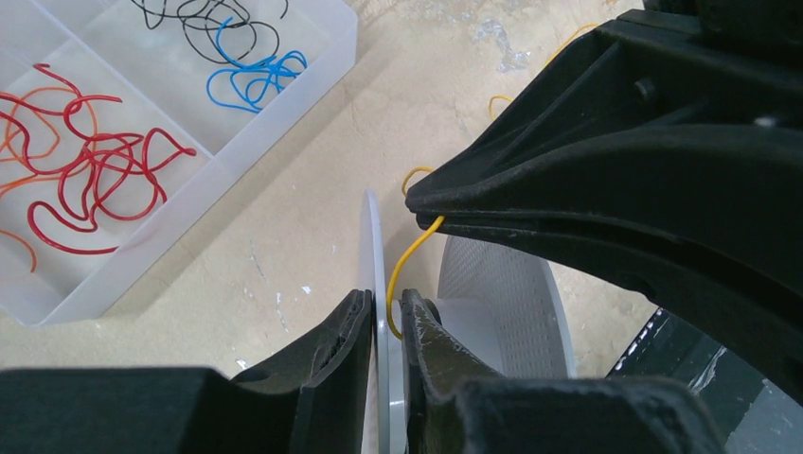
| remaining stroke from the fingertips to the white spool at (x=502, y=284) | 2.2 centimeters |
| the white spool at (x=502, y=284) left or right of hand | Right |
